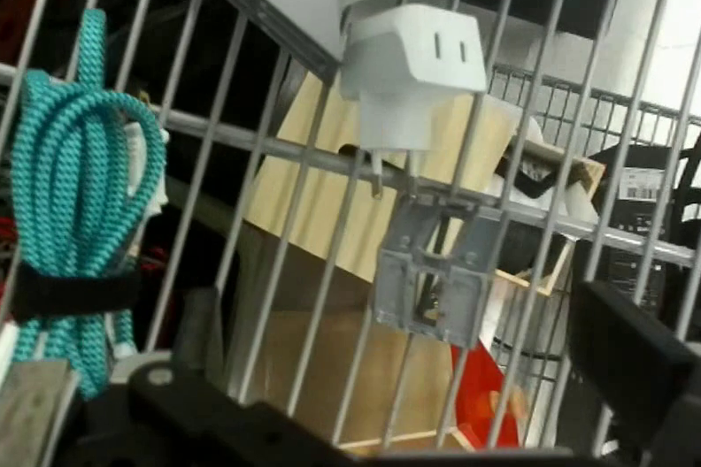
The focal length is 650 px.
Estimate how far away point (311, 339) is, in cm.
33.3
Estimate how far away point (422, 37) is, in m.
0.22
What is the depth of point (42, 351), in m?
0.21
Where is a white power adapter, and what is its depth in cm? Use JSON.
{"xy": [413, 49], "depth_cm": 22.2}
